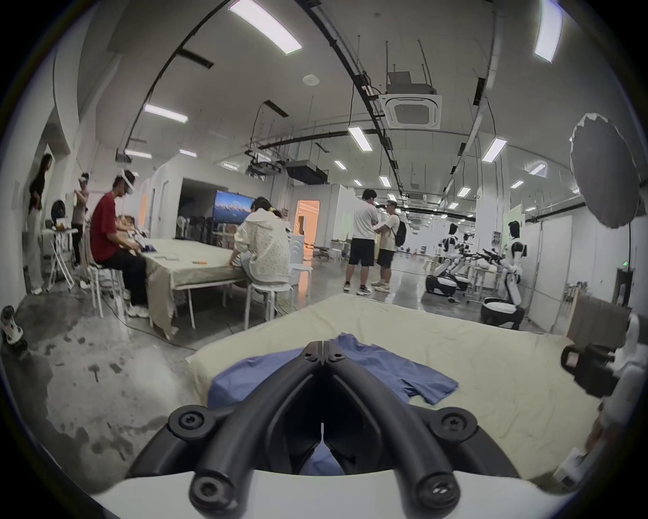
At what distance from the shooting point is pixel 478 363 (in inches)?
21.26

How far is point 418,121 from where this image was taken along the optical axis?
8.733ft

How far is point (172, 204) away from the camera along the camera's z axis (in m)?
4.60

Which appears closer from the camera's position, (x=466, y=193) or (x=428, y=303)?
(x=428, y=303)

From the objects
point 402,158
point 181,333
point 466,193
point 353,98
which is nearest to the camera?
point 181,333

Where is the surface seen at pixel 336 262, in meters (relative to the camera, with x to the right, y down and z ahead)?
(0.463, 0.061, 6.987)

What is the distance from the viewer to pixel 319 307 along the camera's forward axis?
1.08 meters

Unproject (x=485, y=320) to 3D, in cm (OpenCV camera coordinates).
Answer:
(239.0, 88.9, 210.2)

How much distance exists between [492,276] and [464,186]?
3.65 m

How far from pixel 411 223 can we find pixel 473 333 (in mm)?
7905

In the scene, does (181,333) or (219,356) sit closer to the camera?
(219,356)

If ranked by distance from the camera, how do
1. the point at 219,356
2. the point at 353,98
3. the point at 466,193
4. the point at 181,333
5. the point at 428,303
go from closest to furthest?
the point at 219,356 < the point at 181,333 < the point at 428,303 < the point at 353,98 < the point at 466,193

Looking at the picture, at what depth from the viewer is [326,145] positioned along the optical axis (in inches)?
301.15

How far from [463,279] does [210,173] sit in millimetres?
8676

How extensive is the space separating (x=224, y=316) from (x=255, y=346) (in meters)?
1.33

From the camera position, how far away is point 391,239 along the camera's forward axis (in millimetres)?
3332

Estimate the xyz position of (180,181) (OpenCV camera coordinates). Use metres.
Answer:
(-4.584, -2.519, 4.652)

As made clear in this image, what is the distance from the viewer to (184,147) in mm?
5877

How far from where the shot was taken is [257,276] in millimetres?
1379

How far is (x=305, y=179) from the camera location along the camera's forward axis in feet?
24.48

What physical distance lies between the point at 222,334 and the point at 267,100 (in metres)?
6.83

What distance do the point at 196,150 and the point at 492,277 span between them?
11.70 meters

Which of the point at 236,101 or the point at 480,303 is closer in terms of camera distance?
the point at 480,303
